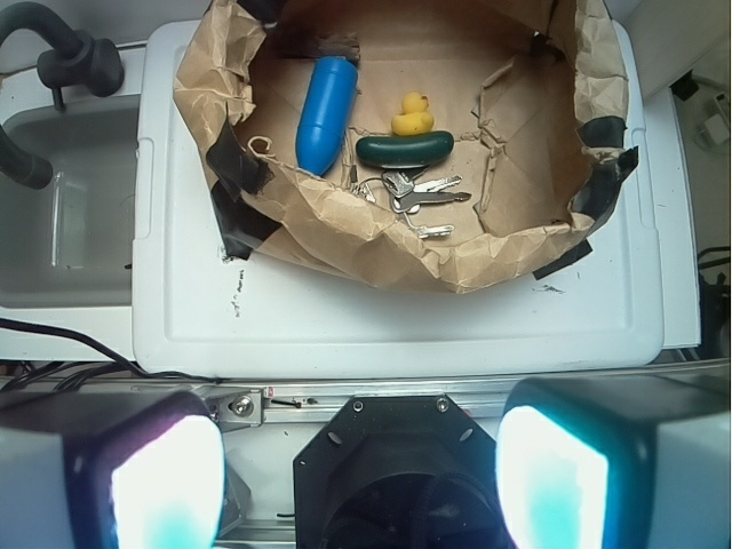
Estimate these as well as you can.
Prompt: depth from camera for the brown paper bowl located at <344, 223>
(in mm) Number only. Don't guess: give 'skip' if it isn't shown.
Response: 179

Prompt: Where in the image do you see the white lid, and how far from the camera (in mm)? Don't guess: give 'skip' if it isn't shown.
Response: <344, 308>, 286 mm

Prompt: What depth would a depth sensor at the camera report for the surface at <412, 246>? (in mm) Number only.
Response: 178

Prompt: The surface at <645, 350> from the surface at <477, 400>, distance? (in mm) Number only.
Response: 139

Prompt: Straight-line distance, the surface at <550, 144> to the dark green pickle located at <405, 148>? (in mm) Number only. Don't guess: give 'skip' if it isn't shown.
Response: 115

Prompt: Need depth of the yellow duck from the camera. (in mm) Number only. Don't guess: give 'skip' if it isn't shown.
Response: 273

